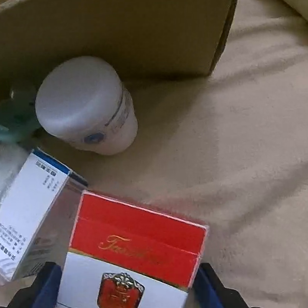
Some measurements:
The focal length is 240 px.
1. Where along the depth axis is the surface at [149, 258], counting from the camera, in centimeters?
The camera is 8.3 centimeters from the surface at [149, 258].
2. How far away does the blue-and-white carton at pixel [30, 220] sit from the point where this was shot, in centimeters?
Approximately 9.2 centimeters.
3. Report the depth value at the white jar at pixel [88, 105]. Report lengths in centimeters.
Somewhere near 8.2 centimeters.
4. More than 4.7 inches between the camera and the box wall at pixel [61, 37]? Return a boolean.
false
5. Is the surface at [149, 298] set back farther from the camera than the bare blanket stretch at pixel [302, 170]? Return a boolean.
false
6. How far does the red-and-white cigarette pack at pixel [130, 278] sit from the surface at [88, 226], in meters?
About 0.027 meters apart.
